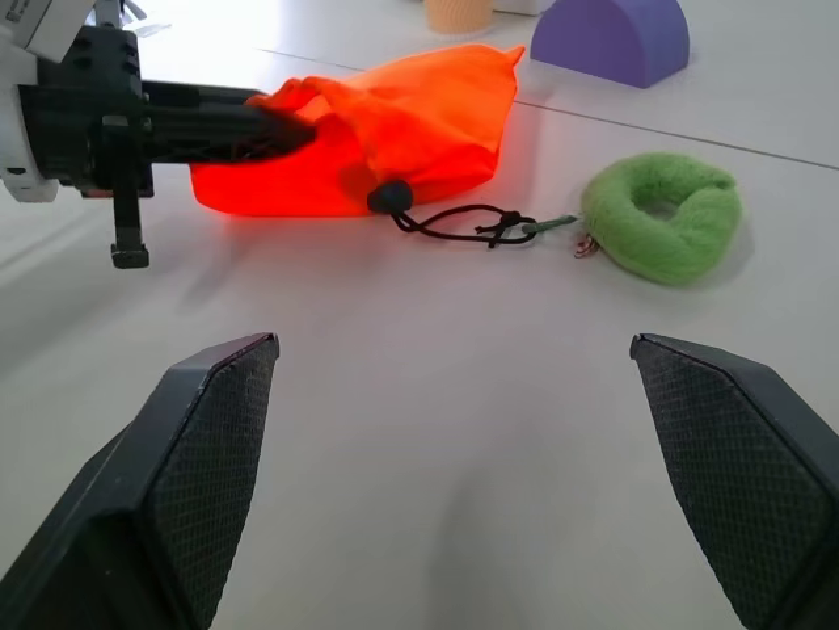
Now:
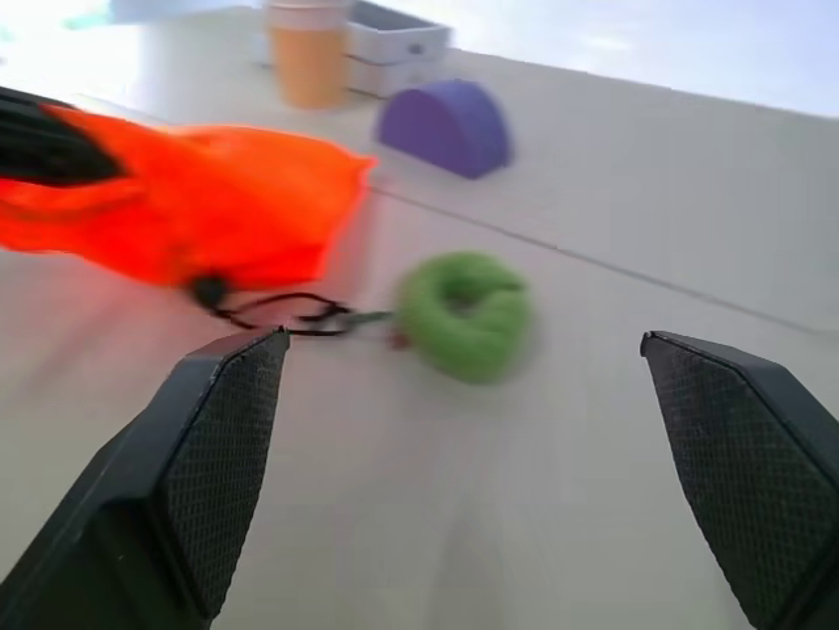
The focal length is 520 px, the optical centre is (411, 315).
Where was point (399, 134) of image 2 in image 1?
[557, 50]
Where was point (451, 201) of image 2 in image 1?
[623, 111]
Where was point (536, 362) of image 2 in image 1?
[746, 267]
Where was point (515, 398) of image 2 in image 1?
[725, 302]
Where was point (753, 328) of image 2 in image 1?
out of view
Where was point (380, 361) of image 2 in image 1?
[566, 267]
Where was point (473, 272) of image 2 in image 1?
[668, 172]
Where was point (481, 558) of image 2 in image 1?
hidden
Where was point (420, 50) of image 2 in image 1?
out of view
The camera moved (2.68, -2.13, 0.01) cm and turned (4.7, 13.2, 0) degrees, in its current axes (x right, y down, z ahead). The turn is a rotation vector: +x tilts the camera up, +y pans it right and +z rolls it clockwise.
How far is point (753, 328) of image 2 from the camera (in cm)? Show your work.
Match in image 1: out of view, so can't triangulate
Estimated depth ≈ 24.3 cm
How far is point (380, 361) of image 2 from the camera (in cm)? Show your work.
Match in image 1: (566, 267)
Lens distortion: small
Corrected for the turn = (566, 267) rotated by (-4.7, -13.2, 0) degrees = (441, 311)
Shift in x = 441 - 380 = 61 px
Pixels from centre = 441 - 411 = 30 px
Depth = (focal length × move right - pixels from centre × move ahead) / shift = (520 × 2.68 - 30 × 0.01) / 61 = (1393.6 - 0.3) / 61 = 1393.3 / 61 = 22.8 cm
